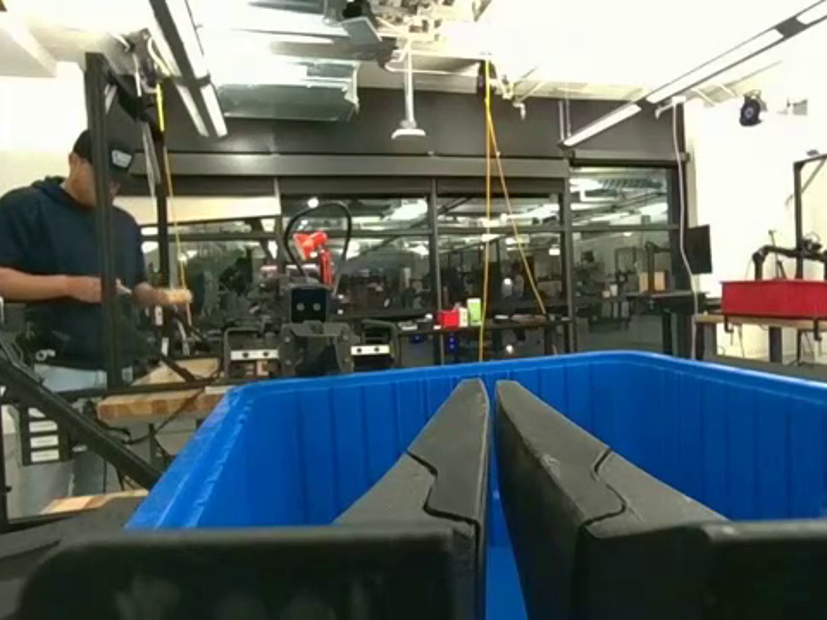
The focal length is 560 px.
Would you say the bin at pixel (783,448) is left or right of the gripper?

right

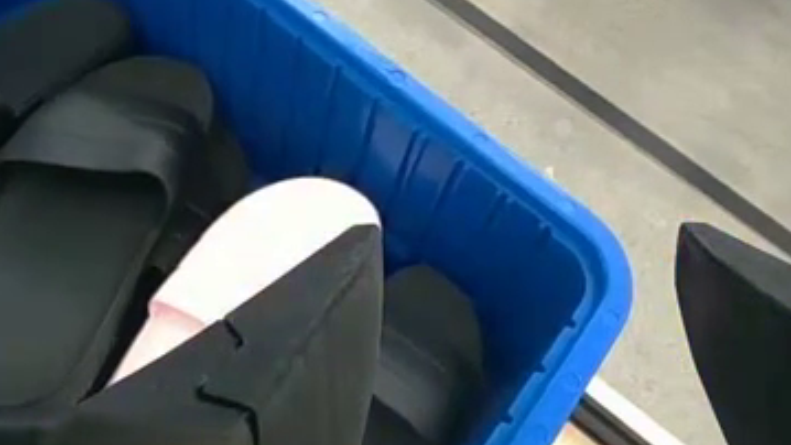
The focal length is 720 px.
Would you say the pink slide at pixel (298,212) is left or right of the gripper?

left

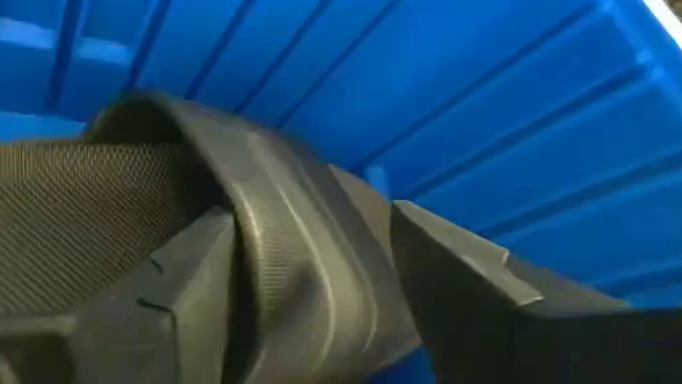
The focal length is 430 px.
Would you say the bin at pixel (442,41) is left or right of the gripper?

right

